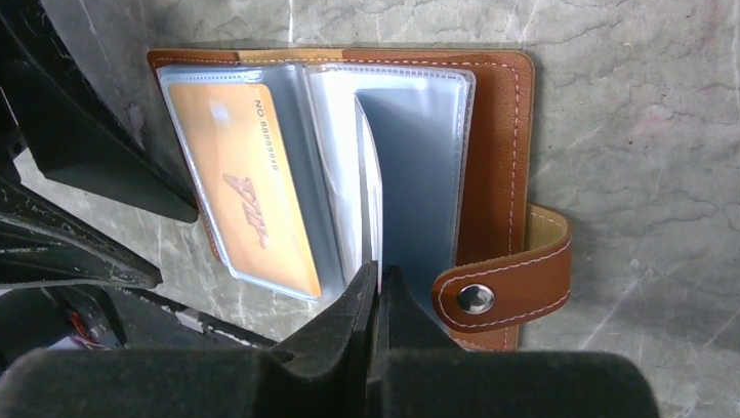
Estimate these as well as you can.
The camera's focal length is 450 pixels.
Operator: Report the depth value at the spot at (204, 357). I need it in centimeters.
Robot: 3.4
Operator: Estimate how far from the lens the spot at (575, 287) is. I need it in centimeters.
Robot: 13.0
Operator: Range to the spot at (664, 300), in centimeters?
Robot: 11.6
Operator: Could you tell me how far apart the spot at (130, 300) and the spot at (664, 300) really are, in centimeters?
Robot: 36.3
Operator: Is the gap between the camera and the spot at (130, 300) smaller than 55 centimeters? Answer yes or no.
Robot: yes
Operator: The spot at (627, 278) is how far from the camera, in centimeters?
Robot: 11.9
